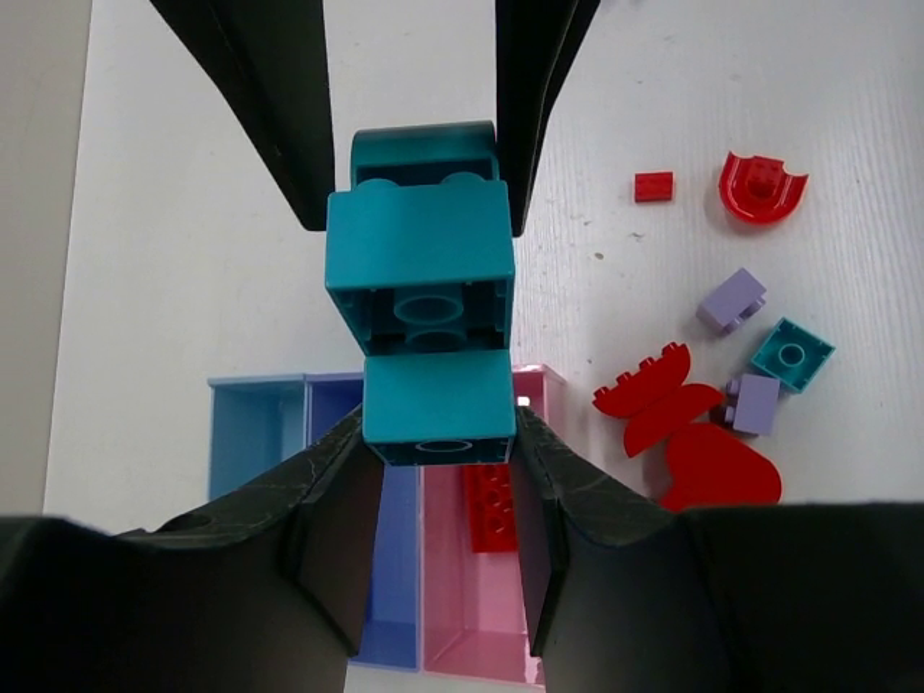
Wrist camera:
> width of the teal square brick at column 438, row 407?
About 1.2 in.
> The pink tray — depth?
About 13.6 in.
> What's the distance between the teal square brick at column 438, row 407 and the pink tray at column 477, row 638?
About 11.2 in.
